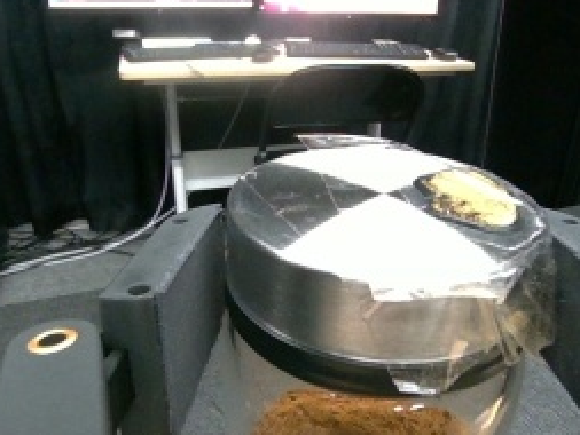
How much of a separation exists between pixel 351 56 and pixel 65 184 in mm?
1213

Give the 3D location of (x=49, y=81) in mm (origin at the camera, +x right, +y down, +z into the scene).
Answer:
(-858, -489, 1813)

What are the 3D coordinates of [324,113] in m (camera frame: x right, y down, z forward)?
(0.090, -0.266, 1.260)

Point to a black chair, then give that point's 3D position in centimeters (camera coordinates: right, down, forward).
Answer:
(338, 99), at (12.3, -29.7, 124.0)

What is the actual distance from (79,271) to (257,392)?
190.2 centimetres

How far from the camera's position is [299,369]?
0.073 meters

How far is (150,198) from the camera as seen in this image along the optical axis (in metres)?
1.964

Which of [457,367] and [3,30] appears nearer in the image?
[457,367]

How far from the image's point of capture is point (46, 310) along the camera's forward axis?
0.797 ft

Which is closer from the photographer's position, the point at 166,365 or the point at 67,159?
the point at 166,365

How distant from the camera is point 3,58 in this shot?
1.734m

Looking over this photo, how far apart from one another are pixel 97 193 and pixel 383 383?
2025mm

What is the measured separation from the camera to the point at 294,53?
1.462 m

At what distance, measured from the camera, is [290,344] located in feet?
0.239

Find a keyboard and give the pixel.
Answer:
(354, 49)

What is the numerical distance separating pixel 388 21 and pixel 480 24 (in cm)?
37.6

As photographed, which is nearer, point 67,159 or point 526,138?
point 526,138

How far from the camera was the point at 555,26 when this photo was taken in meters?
1.235

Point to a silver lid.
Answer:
[383,271]

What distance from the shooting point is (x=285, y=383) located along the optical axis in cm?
7.5
